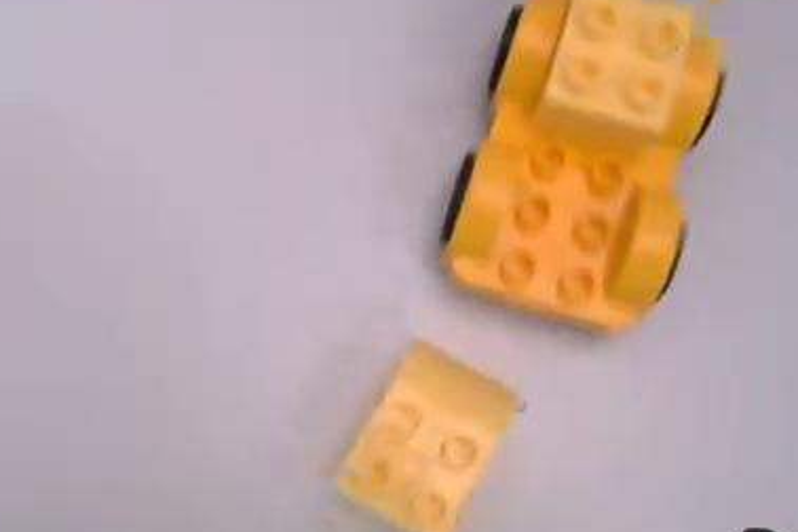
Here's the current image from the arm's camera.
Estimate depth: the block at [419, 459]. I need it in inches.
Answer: 8.1 inches
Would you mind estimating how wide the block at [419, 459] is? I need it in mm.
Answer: 31 millimetres
